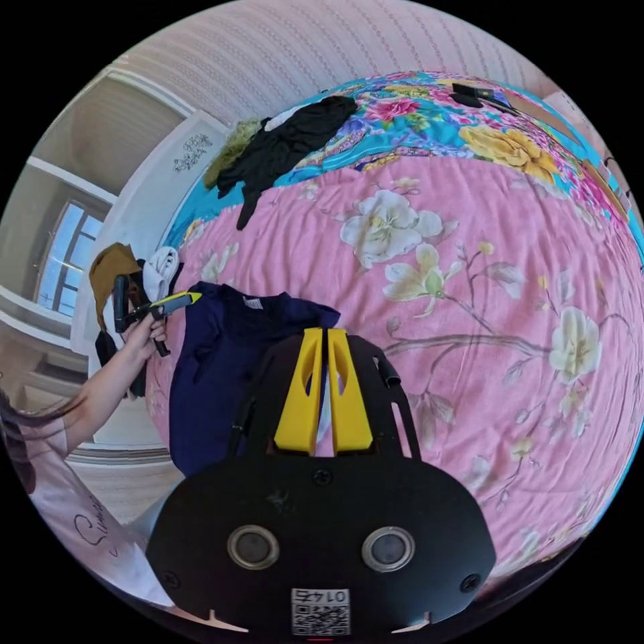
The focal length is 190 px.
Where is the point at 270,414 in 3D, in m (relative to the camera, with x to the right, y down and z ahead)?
(-0.020, 0.036, 0.066)

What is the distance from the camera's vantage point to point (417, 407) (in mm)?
169

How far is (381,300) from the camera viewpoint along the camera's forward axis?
0.685 ft

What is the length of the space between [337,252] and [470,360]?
0.21m

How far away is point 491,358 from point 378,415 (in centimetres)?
16.3

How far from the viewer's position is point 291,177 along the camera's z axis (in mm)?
390

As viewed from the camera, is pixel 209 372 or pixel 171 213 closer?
pixel 209 372

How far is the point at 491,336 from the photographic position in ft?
0.47

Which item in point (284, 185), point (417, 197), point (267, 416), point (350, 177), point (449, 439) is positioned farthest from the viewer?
point (284, 185)

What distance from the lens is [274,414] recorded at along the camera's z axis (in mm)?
67

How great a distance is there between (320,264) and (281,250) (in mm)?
90

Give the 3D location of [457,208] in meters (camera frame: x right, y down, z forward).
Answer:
(0.177, -0.150, 0.183)

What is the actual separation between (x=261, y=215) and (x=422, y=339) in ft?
1.32

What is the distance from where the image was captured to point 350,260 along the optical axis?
0.24m

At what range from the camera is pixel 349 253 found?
9.58 inches

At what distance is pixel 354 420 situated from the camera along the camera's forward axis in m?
0.06

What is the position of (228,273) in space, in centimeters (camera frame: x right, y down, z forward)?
(-21.0, -11.0, 38.6)

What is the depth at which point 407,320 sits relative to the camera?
0.623 ft

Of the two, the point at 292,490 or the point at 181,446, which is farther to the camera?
the point at 181,446

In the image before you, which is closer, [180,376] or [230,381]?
[230,381]

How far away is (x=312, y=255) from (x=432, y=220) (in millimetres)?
174

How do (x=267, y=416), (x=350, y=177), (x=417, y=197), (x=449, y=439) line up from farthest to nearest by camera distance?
(x=350, y=177) → (x=417, y=197) → (x=449, y=439) → (x=267, y=416)

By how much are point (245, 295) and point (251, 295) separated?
1.7 cm
